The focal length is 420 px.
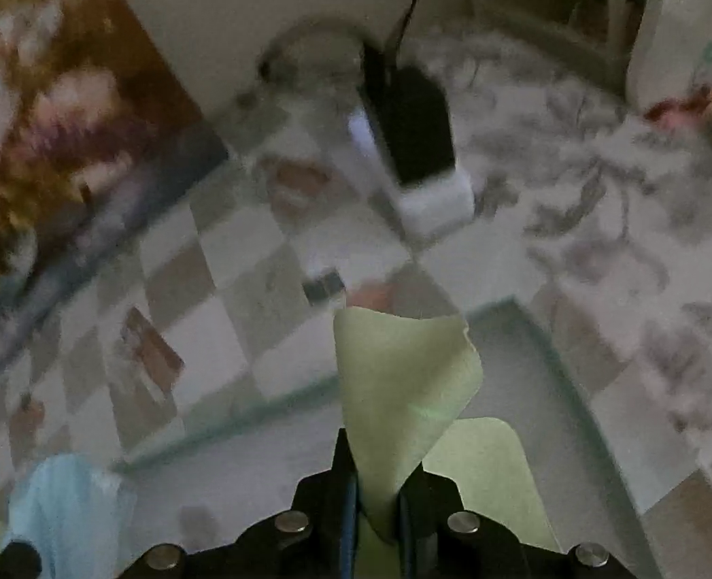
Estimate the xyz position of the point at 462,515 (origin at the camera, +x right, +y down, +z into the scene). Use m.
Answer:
(0.022, 0.047, 0.076)

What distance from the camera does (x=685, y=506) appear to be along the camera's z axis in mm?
139

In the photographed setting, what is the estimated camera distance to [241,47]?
388mm

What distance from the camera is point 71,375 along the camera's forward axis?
0.312m

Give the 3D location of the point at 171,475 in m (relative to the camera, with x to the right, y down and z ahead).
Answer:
(-0.120, 0.117, 0.232)

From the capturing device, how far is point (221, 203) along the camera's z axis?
1.136ft

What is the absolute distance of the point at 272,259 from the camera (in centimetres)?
29.3

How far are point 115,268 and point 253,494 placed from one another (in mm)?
269

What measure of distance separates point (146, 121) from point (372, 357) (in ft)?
1.075

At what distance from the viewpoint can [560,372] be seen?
198 millimetres

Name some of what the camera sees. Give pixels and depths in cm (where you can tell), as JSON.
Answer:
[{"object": "white tray", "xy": [532, 341], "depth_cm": 21.2}, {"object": "pale green cloth", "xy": [403, 389]}]

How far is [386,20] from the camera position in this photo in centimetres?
40.8

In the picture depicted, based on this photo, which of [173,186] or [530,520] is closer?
[530,520]

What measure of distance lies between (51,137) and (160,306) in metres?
0.199

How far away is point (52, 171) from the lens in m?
0.305

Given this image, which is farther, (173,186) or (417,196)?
(173,186)

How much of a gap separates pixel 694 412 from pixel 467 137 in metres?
0.250

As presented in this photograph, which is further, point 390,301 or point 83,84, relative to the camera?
point 83,84
